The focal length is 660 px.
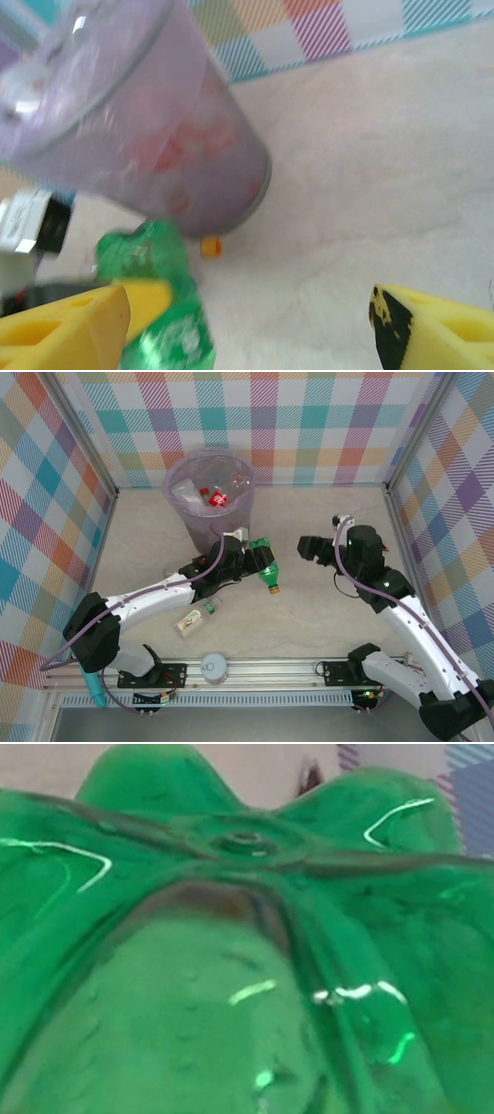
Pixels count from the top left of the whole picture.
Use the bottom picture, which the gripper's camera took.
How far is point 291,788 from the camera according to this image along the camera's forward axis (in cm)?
53.7

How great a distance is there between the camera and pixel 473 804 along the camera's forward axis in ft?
2.108

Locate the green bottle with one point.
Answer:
(249, 1043)

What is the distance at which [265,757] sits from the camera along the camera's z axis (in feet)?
1.686

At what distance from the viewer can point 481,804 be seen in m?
0.639

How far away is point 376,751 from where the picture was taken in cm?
69.4

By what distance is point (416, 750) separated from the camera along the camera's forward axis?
670 mm
